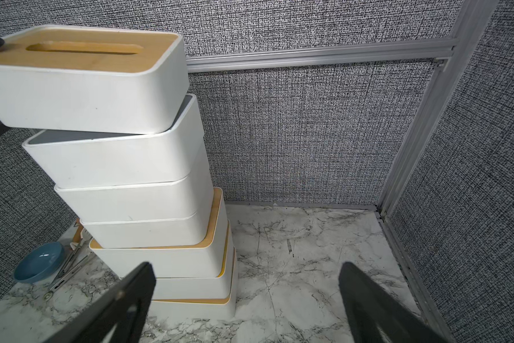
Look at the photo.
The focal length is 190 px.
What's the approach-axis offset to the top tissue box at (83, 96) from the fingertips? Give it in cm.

12.7 centimeters

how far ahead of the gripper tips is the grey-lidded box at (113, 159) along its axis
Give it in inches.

5.4 inches

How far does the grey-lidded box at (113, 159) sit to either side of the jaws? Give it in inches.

6.1 inches to the left

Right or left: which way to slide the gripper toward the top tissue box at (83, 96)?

left

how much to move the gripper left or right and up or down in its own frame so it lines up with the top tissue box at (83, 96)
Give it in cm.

15.7 centimeters to the left / 6.1 centimeters up

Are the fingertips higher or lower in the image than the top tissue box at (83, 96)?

lower

